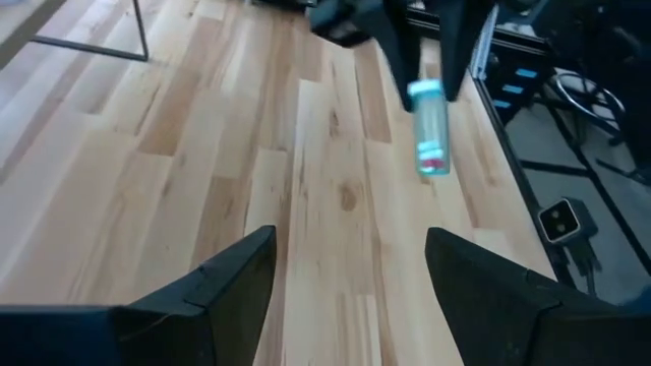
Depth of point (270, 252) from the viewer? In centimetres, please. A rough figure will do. Maybe 10 centimetres.
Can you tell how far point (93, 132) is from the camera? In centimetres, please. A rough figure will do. Somewhere near 35 centimetres.
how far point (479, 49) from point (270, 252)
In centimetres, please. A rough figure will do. Roughly 65 centimetres in a straight line.
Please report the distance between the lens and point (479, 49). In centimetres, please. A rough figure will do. About 60 centimetres.
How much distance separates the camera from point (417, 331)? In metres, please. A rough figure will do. It's roughly 0.31 metres from the lens.
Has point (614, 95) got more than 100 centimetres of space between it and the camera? yes
